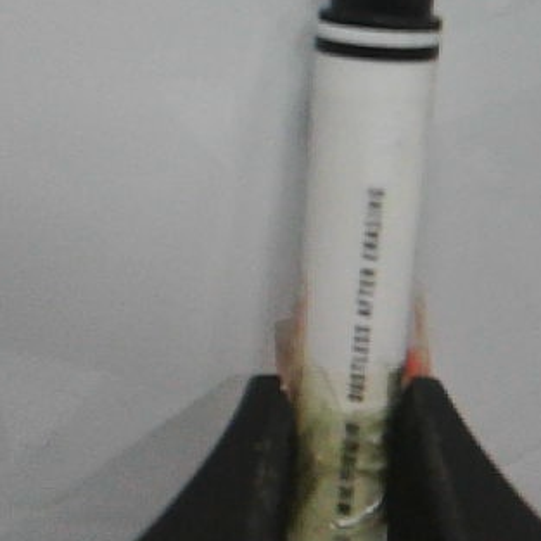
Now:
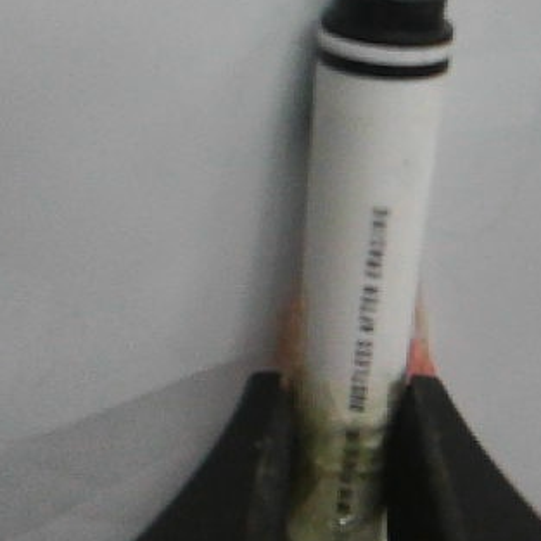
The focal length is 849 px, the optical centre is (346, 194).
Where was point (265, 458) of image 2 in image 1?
on the gripper
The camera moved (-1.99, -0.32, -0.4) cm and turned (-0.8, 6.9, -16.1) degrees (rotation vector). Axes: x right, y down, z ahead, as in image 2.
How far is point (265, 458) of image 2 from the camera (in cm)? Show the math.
Match in image 1: it moves with the camera, so can't triangulate
Estimated depth ≈ 8.9 cm
